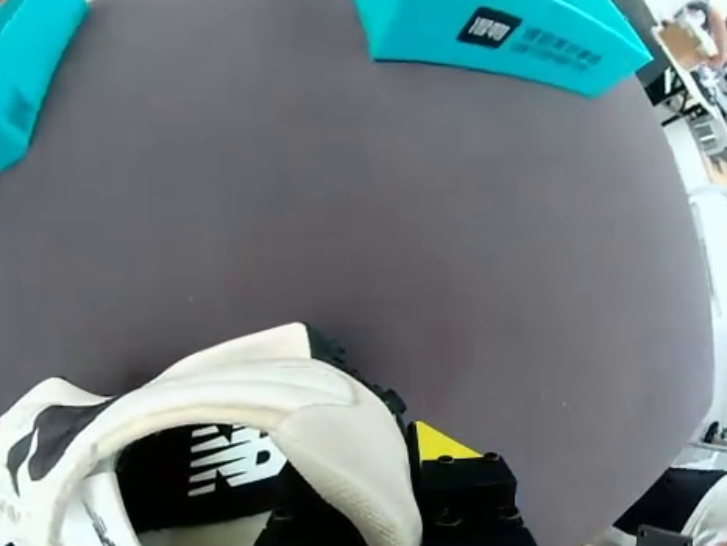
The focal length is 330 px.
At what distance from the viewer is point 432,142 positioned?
289 mm

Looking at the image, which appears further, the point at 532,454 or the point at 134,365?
the point at 532,454

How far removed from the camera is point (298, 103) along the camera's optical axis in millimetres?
268

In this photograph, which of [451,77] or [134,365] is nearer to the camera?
[134,365]

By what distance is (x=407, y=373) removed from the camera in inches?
9.74

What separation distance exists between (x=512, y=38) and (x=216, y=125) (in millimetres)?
309

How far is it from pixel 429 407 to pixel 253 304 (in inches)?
6.30

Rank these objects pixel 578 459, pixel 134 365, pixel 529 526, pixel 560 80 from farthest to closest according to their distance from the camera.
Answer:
pixel 560 80
pixel 578 459
pixel 529 526
pixel 134 365

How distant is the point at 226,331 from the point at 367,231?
5.22 inches

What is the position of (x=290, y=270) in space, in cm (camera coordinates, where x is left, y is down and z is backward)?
(5.4, -0.2, -24.3)

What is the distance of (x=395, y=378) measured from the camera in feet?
0.803

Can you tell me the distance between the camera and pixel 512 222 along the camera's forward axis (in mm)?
292

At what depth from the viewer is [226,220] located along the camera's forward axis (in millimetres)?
239

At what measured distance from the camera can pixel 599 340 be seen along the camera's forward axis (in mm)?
296

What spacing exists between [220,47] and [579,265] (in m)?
0.453

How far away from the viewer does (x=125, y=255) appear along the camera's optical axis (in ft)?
0.712

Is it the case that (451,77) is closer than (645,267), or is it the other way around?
(451,77)

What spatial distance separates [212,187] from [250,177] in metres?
0.032

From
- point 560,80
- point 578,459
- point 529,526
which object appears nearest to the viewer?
point 529,526

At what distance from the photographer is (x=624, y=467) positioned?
281 millimetres

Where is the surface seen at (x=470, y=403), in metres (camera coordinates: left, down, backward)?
(-0.090, 0.110, -0.253)

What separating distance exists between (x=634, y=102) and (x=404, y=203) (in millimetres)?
596

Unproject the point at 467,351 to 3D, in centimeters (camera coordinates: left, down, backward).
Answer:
(-8.7, 6.6, -26.0)
